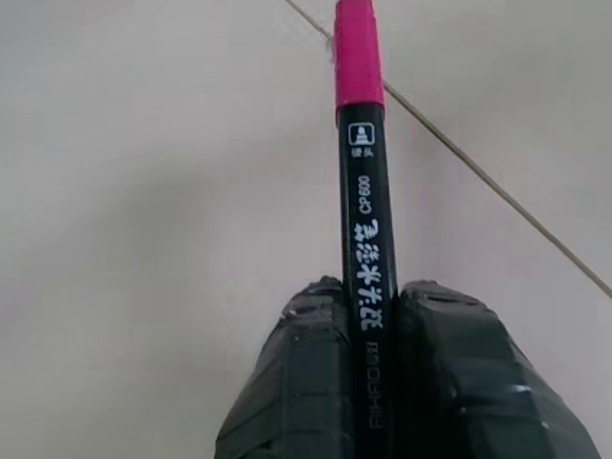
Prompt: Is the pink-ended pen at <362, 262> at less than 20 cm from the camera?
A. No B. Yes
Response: B.

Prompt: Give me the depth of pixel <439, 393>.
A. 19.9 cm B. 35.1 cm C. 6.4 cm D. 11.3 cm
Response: C.

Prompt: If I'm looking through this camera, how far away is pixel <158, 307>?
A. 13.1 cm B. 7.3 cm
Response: A.

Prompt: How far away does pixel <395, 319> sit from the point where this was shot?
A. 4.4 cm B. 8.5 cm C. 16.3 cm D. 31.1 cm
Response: B.

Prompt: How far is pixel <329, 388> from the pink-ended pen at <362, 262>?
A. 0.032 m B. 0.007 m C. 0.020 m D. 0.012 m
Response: A.

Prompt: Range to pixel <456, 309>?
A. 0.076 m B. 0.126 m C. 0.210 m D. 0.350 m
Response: A.

